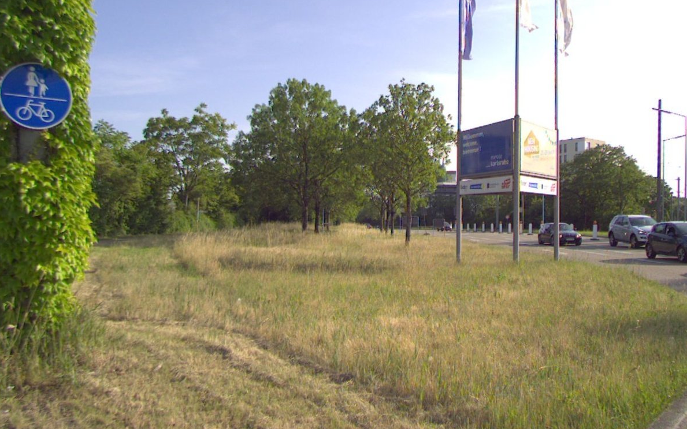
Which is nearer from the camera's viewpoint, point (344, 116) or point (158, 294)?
point (158, 294)

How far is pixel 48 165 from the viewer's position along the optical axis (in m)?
31.0

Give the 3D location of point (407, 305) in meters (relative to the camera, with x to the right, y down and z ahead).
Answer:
(0.93, 1.29, 8.41)

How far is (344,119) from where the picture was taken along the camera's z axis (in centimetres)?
3552

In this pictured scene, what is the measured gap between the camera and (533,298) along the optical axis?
370 inches

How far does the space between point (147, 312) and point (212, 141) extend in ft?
171

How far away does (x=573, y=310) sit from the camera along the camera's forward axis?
25.6 feet

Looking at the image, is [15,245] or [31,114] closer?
[31,114]

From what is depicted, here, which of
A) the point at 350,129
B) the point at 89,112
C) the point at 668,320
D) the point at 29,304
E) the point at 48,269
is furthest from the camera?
the point at 350,129

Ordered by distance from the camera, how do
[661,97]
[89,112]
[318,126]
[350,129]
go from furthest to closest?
[661,97]
[318,126]
[350,129]
[89,112]

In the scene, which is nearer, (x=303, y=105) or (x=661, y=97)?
(x=303, y=105)

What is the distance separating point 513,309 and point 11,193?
28555 mm

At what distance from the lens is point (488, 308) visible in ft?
26.8

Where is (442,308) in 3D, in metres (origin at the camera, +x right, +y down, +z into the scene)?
(1.49, 1.36, 8.58)

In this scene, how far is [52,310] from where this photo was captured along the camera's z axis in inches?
314

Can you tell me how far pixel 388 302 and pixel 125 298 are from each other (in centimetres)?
386

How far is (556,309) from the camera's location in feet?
26.9

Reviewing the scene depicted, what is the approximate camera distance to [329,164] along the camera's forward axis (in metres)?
35.1

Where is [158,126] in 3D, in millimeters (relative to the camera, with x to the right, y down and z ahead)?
(-18359, -8444, 57424)

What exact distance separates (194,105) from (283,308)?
165 feet

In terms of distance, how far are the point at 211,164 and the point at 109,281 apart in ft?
164

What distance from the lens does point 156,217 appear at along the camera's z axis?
4575cm

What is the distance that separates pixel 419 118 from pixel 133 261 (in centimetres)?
1869
